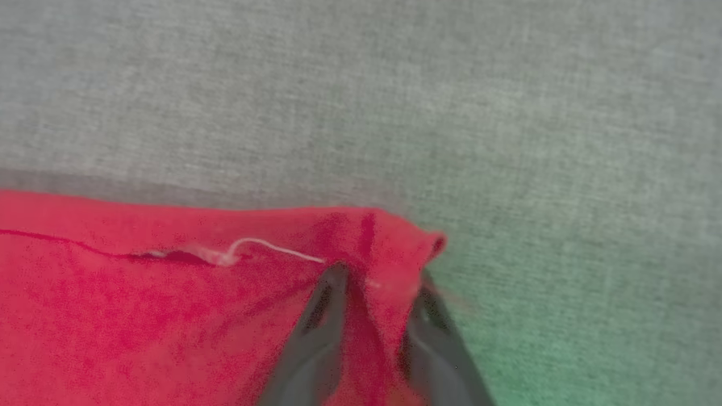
distance camera to point (602, 306) (mm): 105
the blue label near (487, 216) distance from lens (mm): Not visible.
real distance point (611, 261) to point (127, 37) (mm): 152
